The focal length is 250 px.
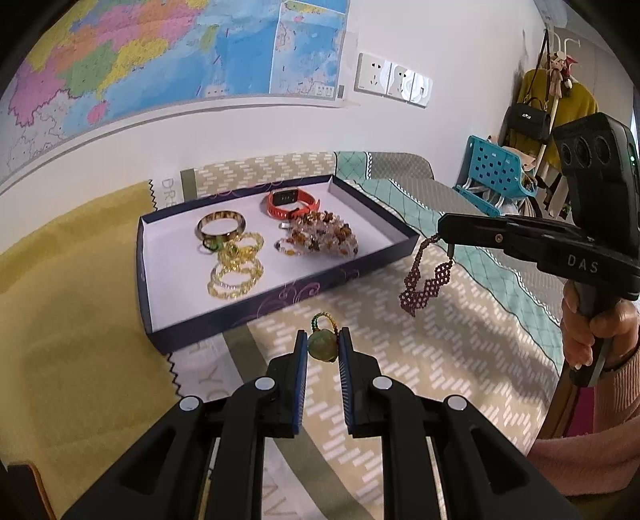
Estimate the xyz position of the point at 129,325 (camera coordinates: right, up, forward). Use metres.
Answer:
(-0.175, -0.044, 0.171)

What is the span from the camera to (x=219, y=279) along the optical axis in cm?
22.4

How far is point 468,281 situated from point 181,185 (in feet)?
1.419

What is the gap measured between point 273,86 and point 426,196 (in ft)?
1.174

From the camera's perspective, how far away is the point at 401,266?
28.0 cm

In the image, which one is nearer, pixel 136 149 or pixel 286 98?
pixel 136 149

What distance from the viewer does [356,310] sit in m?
0.224

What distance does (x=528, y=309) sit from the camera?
251 millimetres

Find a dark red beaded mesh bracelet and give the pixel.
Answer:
(429, 284)

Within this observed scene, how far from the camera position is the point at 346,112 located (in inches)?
16.22

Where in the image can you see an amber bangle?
(220, 225)

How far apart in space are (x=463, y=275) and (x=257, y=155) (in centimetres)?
37.6

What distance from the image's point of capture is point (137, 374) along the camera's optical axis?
0.143 metres

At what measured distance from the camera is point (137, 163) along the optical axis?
26.6 cm

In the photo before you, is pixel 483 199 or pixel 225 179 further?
pixel 483 199

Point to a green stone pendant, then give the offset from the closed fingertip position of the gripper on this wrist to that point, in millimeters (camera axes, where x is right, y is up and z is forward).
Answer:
(323,347), offset (2, -1, -10)

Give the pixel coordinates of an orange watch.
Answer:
(290, 203)

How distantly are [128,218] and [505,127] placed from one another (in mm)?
1463

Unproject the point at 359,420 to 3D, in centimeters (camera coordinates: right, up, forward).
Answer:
(1.2, -4.5, 6.8)

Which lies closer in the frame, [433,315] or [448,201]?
[433,315]

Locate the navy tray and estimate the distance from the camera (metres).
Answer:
[279,298], 0.200 metres

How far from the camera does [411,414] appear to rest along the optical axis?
0.062 meters
